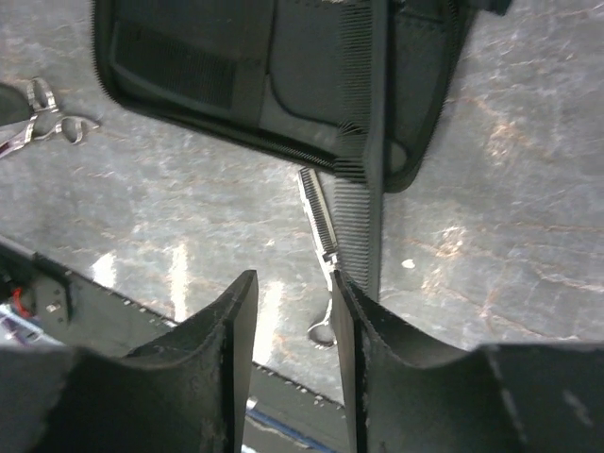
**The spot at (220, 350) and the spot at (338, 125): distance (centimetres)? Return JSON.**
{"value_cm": 16.1}

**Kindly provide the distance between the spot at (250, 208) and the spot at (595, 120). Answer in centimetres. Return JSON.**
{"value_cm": 20.3}

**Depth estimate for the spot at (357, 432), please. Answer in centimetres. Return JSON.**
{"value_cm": 9.2}

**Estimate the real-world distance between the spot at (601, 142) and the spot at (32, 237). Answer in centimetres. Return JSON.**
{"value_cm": 47.3}

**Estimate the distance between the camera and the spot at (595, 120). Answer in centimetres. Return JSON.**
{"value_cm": 17.5}

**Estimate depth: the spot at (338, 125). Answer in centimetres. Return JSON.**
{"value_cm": 21.0}

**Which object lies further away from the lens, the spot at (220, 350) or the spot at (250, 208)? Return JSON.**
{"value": "spot at (250, 208)"}

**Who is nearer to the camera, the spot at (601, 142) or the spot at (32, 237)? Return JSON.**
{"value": "spot at (601, 142)"}

